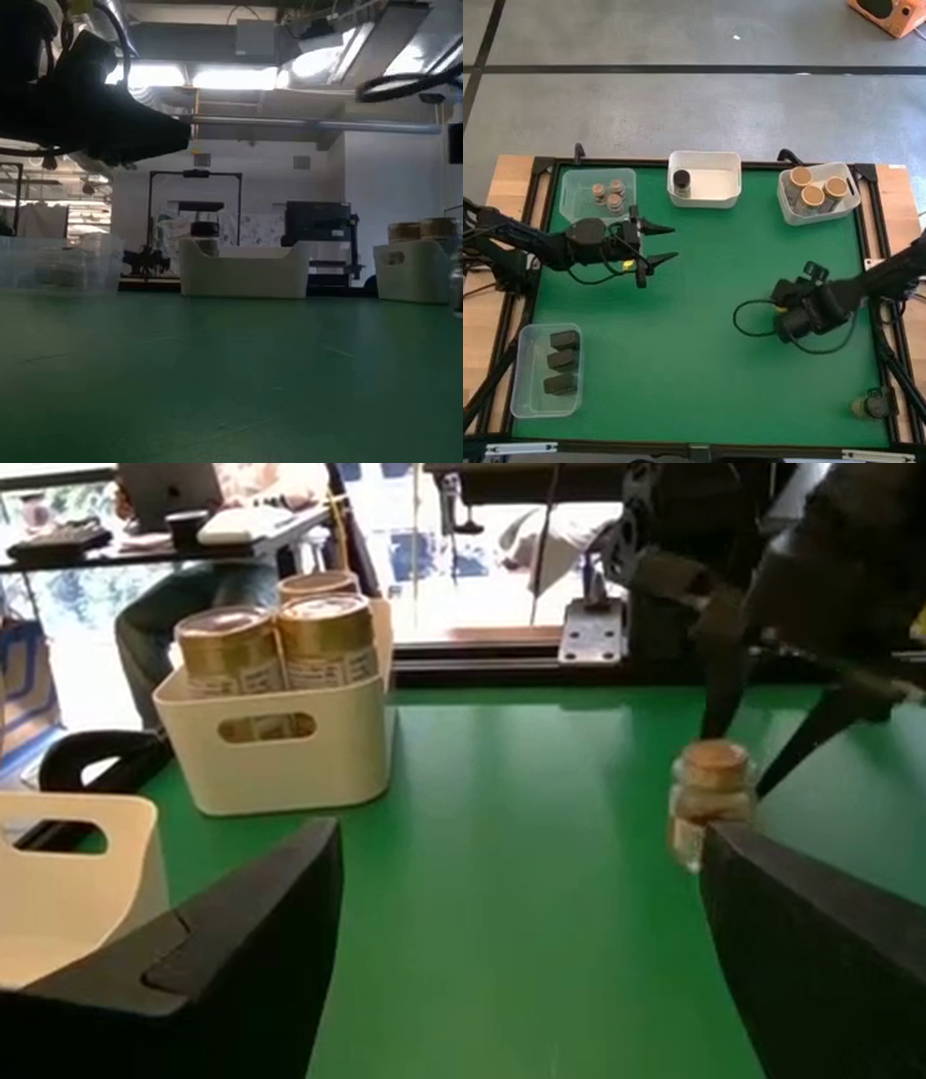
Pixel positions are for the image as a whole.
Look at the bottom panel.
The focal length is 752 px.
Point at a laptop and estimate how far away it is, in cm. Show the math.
Position in the image: (163, 489)
Edges: (126, 497), (217, 482)
Apparent size = sqrt((217 - 126)^2 + (497 - 482)^2) = 92 px
True size: about 28.1 cm
Distance = focal length * true size / apparent size = 752 * 28.1 / 92 = 229.7 cm
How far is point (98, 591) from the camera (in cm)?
304.0
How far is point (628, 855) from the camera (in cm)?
39.4
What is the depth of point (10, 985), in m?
0.342
